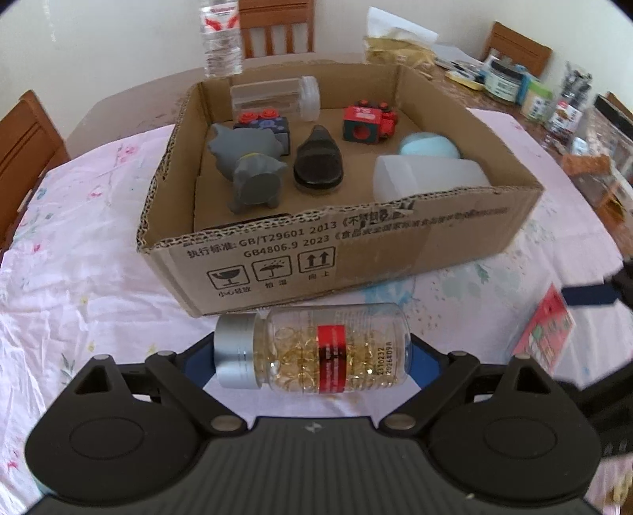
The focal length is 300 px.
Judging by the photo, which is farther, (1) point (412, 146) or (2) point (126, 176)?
(2) point (126, 176)

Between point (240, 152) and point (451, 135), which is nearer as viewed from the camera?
point (240, 152)

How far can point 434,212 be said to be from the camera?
14.2cm

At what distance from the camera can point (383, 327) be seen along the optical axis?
127mm

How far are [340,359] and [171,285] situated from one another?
0.094 metres

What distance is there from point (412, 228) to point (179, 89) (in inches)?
19.44

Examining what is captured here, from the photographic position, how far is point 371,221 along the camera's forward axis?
5.47 inches

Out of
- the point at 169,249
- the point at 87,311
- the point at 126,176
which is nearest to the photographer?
the point at 169,249

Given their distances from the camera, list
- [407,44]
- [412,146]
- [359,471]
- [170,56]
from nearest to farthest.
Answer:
[359,471], [412,146], [407,44], [170,56]

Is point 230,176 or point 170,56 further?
point 170,56

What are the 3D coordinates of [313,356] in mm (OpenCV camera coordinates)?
(0, 38, 121)

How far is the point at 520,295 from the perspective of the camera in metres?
0.191

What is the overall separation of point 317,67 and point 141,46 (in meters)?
1.084

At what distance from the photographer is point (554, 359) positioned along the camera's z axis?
13.9 centimetres

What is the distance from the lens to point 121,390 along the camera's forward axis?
0.065m

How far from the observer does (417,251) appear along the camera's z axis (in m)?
0.169

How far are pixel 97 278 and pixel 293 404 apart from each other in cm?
18.2

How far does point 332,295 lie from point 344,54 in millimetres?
569

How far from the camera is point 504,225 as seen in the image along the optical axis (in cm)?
17.0

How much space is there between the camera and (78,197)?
0.254 m

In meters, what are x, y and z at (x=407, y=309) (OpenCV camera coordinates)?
(0.062, 0.028, 0.187)

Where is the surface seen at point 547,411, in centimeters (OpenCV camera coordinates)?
(5.9, 3.7, 5.0)
